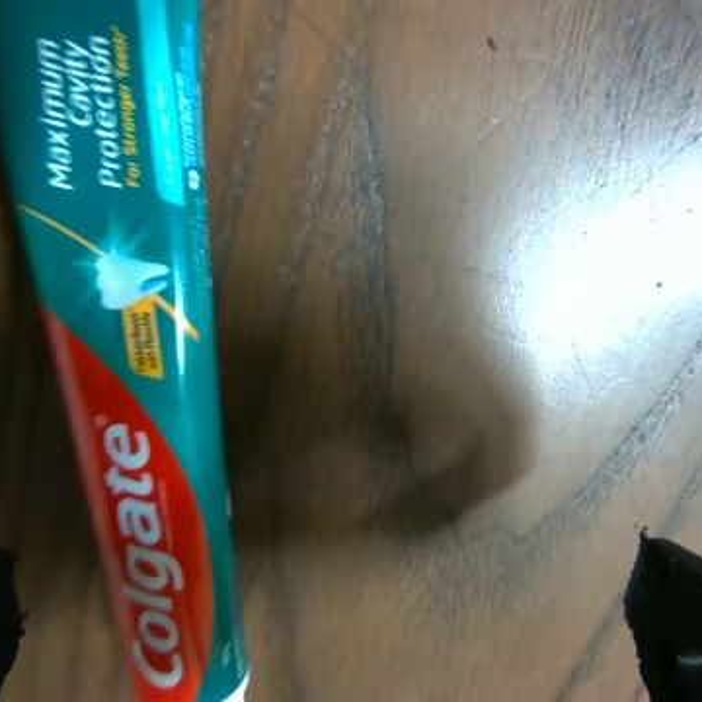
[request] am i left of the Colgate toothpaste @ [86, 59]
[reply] no
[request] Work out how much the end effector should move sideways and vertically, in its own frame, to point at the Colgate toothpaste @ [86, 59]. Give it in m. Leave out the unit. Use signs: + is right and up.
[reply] (-0.03, 0.07)
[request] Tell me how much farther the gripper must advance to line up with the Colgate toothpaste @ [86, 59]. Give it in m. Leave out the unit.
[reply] 0.02
